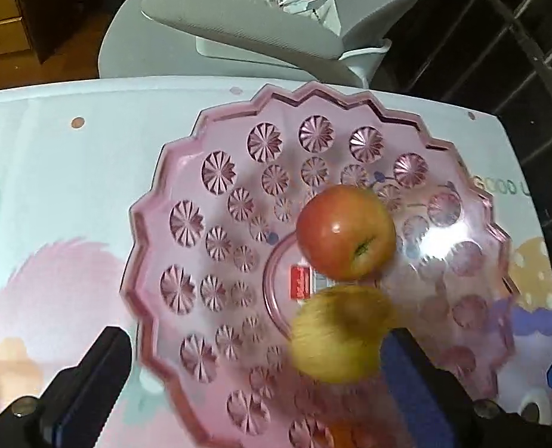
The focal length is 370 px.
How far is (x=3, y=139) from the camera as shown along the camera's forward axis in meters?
0.26

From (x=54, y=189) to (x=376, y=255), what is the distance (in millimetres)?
251

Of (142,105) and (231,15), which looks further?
(231,15)

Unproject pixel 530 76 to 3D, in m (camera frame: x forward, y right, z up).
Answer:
(0.484, 0.441, 0.255)

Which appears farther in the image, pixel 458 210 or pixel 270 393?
pixel 458 210

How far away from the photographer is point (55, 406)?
6.8 centimetres

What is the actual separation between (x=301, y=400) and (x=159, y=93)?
0.925 feet

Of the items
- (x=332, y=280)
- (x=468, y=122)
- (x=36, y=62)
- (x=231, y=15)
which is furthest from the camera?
(x=36, y=62)

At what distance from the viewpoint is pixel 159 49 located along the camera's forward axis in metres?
0.58

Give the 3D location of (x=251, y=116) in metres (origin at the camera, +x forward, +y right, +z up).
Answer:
(0.249, -0.016, 0.075)

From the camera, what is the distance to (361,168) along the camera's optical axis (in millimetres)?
292

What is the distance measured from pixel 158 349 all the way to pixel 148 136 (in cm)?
18.9

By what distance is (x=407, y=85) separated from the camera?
86.2 centimetres

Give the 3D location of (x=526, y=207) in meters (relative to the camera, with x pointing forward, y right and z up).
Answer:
(0.376, 0.308, 0.023)

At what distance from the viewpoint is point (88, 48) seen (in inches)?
43.67

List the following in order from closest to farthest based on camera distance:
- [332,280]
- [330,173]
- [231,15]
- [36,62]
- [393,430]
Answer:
[393,430] < [332,280] < [330,173] < [231,15] < [36,62]

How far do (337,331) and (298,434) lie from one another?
0.218 ft

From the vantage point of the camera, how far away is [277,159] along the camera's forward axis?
0.27m

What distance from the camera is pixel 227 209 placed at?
0.25 metres

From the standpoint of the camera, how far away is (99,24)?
1.16 metres

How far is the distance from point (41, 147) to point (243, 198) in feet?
0.61

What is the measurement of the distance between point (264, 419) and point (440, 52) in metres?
0.82

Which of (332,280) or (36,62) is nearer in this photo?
(332,280)
